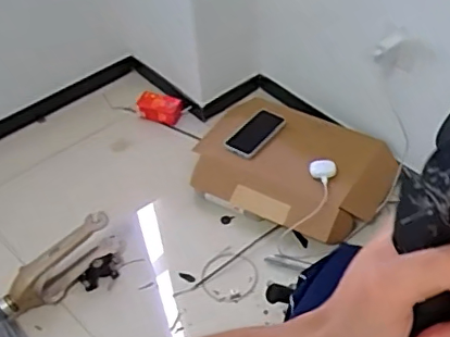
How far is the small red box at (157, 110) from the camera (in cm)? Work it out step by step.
Edges: (136, 101), (181, 114)
Actual span ≈ 12.2 cm
Apparent span = √((181 − 136)² + (114 − 101)²) = 47 px
Focal length ≈ 610 px
Depth = focal length × actual span / apparent span = 610 × 12.2 / 47 = 158.3 cm
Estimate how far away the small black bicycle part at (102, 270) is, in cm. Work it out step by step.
Edges: (77, 281), (122, 259)
Actual span ≈ 10.5 cm
Apparent span = √((122 − 77)² + (281 − 259)²) = 50 px
Depth = focal length × actual span / apparent span = 610 × 10.5 / 50 = 128.1 cm
